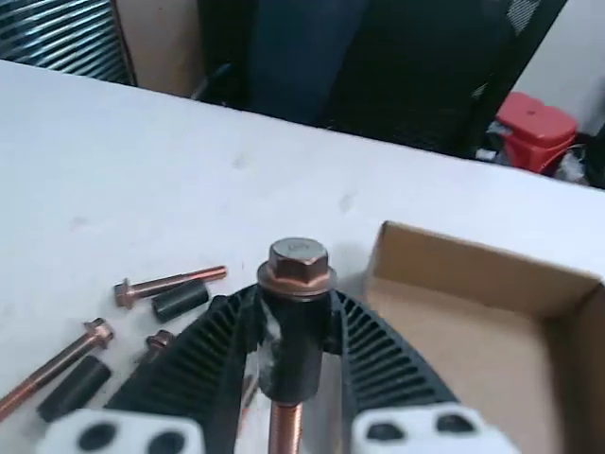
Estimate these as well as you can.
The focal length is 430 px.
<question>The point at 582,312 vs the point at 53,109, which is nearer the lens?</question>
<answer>the point at 582,312</answer>
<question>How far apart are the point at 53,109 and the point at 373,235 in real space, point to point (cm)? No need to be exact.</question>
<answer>37 cm</answer>
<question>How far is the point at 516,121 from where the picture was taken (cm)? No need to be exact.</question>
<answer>131 cm</answer>
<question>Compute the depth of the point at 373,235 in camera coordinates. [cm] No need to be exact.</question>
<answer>37 cm</answer>
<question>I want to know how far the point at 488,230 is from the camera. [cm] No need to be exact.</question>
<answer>39 cm</answer>
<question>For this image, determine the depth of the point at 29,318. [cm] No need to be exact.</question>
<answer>27 cm</answer>
